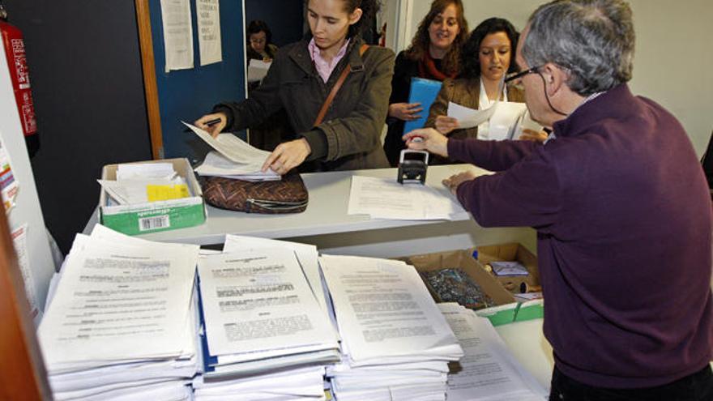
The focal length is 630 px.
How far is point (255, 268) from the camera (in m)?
1.17
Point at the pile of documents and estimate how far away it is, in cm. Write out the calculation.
Pixel: (402, 200)
Opposite edges: (349, 194), (467, 212)
Size in the image = sqrt((467 - 349)^2 + (212 - 194)^2) = 119 px
Real size ≈ 26.6 cm
Distance from the camera = focal length * real size / size in the image = 630 * 26.6 / 119 = 140.8 cm
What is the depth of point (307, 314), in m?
1.08
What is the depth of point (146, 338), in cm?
98.4
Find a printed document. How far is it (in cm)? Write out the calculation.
Pixel: (119, 304)
Opposite edges: (40, 338), (194, 271)
Size in the image = sqrt((194 - 40)^2 + (338 - 271)^2) = 168 px
Real size ≈ 27.5 cm
Distance from the camera = focal length * real size / size in the image = 630 * 27.5 / 168 = 103.1 cm
